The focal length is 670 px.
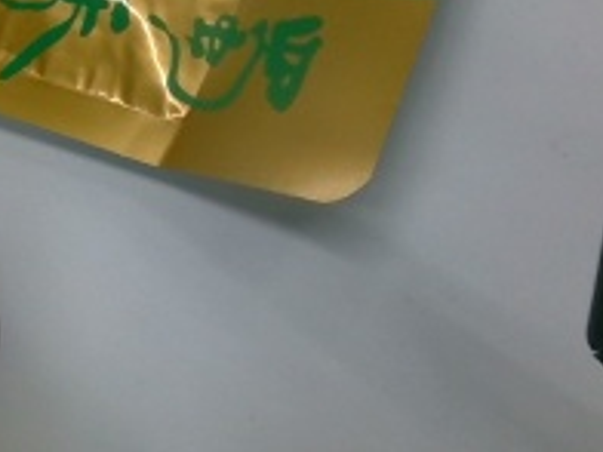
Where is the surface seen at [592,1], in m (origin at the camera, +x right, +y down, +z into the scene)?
(0.072, -0.056, 0.172)

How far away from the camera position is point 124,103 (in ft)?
0.54

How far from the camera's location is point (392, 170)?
160mm

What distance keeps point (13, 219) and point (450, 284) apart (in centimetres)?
10.7

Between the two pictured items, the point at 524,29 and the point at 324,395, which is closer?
the point at 324,395

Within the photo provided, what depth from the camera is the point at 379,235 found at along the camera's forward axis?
15.4cm

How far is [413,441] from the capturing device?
139 mm

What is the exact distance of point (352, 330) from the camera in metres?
0.15

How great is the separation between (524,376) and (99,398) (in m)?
0.09

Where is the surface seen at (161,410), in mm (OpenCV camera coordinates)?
(-31, 40, 145)

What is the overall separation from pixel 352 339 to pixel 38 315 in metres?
0.07

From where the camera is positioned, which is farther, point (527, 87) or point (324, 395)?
point (527, 87)

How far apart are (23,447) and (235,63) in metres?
0.10

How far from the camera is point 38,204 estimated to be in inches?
6.48

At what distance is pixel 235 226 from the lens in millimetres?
158

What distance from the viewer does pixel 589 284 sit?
14.7cm

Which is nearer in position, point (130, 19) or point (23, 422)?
point (23, 422)

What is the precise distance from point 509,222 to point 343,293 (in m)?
0.04

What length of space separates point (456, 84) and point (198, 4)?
6.9 cm

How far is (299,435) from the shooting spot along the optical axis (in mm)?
141

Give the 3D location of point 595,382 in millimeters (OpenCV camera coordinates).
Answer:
(57, 31, 140)
